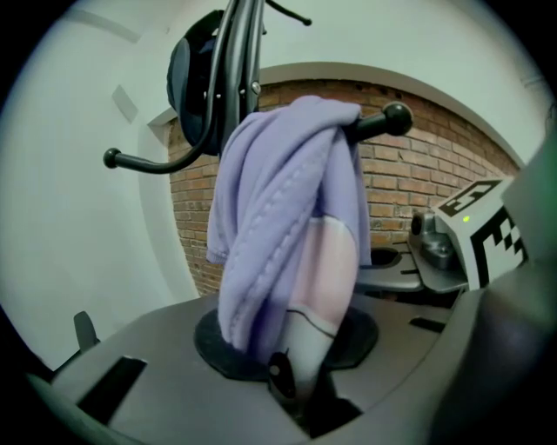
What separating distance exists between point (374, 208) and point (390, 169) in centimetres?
17.0

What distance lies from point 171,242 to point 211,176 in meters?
0.525

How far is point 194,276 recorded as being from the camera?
829 millimetres

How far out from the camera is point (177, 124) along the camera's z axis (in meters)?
0.552

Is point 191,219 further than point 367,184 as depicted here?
Yes

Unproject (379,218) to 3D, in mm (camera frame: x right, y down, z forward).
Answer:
(415, -9, 469)

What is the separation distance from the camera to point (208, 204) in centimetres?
63.1

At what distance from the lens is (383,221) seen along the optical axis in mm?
468

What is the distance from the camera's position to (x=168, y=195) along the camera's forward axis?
67.0cm

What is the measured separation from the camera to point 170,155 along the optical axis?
2.024 feet

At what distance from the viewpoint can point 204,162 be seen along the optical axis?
0.579 metres

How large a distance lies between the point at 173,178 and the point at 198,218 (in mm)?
310

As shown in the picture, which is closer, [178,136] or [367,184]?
[367,184]

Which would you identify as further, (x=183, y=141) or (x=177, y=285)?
(x=177, y=285)

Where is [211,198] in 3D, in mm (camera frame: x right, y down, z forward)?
(-351, -113, 619)

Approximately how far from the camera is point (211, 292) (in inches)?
32.77

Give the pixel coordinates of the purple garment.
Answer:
(279, 208)

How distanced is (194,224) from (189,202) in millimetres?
135
